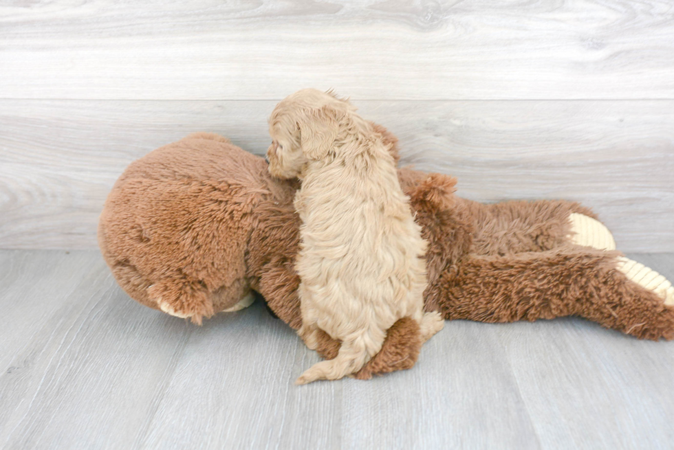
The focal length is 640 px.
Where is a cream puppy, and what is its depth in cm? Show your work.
Position in the image: (347, 229)
Edges: (314, 89), (374, 353)
Size in pixels = √((374 − 314)² + (353 − 89)²) = 271 px
Physical size ≈ 27.0 cm
Distance from the camera = focal length × physical size / size in pixels = 640 × 27.0 / 271 = 63.8 cm
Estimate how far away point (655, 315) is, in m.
0.688
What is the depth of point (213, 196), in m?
0.680
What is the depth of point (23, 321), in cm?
76.3
